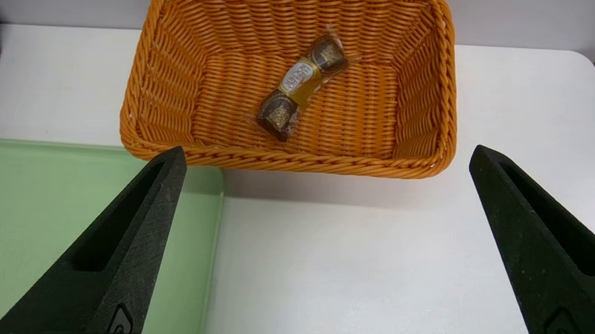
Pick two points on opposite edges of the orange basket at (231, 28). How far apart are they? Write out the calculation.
Real size ≈ 29.4 cm
Edge pixels: (132, 66), (454, 85)
Apparent size = sqrt((454 - 132)^2 + (85 - 66)^2) = 323 px
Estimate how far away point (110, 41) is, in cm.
46.7
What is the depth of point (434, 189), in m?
0.392
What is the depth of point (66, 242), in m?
0.390
